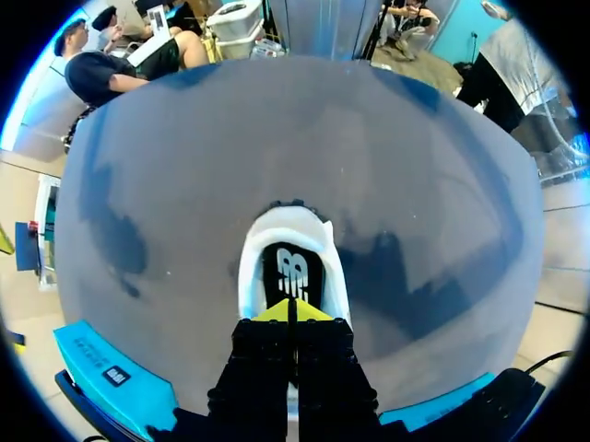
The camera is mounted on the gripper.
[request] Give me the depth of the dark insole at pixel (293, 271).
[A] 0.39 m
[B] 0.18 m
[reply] [B]
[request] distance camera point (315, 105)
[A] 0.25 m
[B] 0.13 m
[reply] [A]
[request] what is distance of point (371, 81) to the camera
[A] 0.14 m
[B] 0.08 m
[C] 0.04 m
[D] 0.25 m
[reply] [D]
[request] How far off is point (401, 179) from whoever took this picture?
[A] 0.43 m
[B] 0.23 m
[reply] [B]
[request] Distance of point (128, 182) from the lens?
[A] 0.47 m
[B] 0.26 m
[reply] [B]
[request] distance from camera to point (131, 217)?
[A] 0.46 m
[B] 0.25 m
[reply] [B]
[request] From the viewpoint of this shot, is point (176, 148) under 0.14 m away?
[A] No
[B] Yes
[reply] [A]
